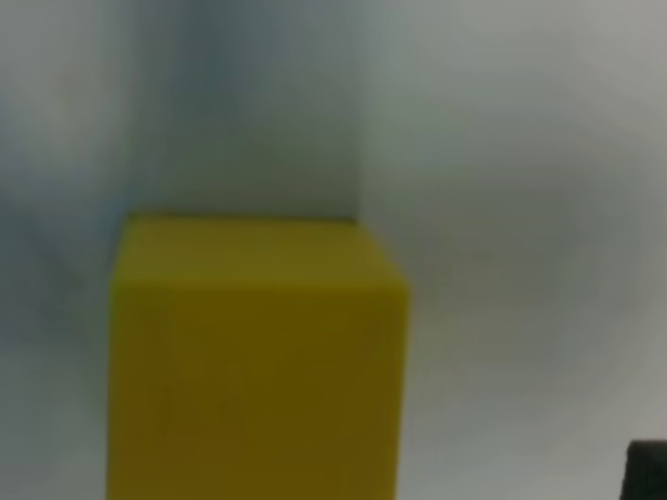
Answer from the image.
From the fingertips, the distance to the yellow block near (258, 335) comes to 0.8 in.
